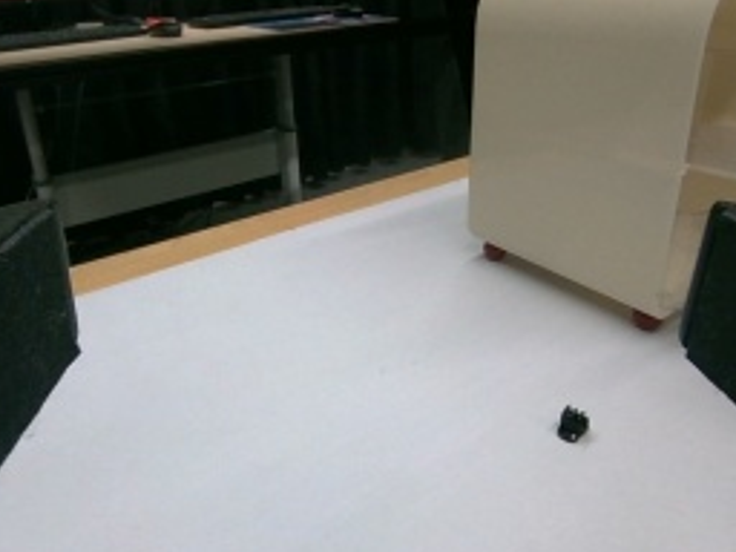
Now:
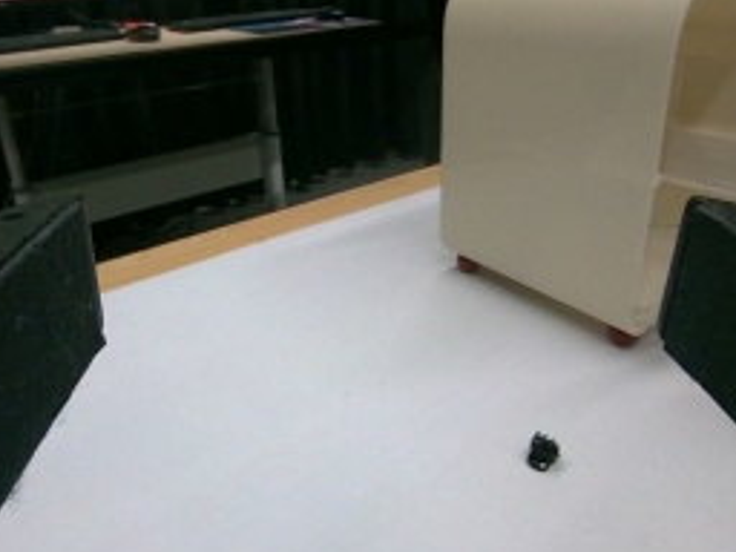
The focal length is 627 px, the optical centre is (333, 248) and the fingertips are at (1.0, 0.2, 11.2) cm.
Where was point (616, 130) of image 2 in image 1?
[644, 123]
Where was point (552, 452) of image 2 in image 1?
[582, 424]
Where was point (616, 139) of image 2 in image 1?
[644, 131]
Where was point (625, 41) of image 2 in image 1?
[654, 36]
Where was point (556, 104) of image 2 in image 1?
[585, 97]
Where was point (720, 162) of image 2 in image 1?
out of view
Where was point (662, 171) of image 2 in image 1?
[689, 160]
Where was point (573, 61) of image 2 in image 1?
[602, 56]
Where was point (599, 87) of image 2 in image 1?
[628, 80]
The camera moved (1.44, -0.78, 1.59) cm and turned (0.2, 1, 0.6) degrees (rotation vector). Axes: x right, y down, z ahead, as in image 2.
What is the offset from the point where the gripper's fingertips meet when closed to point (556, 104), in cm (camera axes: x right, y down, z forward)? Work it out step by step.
In image 1: (585, 97)
Lens distortion: small
Without the rotation = (585, 97) rotated by (-0.2, -1, -0.6) degrees = (571, 98)
Parallax in x = 571 - 556 = 15 px
Pixels from centre = 571 - 333 = 238 px
Depth = (focal length × move right - pixels from centre × move ahead) / parallax = (627 × 1.44 - 238 × 1.59) / 15 = (902.88 - 378.42) / 15 = 524.46 / 15 = 35.0 cm
Right of the camera = (x - centre x) × depth / focal length = (556 - 333) × 35.0 / 627 = 12.4 cm
Down from the camera = (y - centre y) × depth / focal length = (104 - 248) × 35.0 / 627 = -8.0 cm
Offset = (right, down, depth) - fingertips = (12.4, -8.0, 35.0) - (1.0, 0.2, 11.2) = (11.4, -8.2, 23.8) cm
Is that point where the fingertips would close? no
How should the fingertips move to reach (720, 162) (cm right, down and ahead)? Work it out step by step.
In image 1: out of view, so can't triangulate
Depth by eye ≈ 28.1 cm
Right of the camera ≈ 17.5 cm
Down from the camera ≈ -3.9 cm
Offset = (right, down, depth) - fingertips = (17.5, -3.9, 28.1) - (1.0, 0.2, 11.2) = (16.5, -4.1, 16.9) cm
Is that point where the fingertips would close? no
